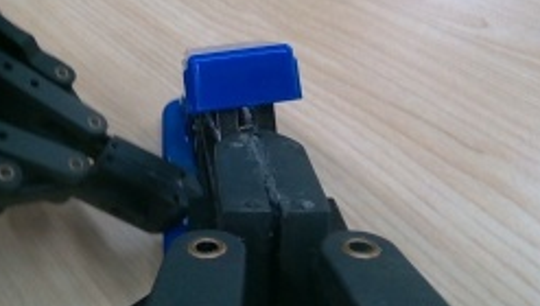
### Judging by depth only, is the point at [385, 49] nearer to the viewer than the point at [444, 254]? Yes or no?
no

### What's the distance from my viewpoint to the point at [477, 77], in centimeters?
26.4 cm

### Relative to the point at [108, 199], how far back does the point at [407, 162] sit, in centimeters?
6.3 cm

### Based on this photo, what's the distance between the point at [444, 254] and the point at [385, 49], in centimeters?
12.9 cm

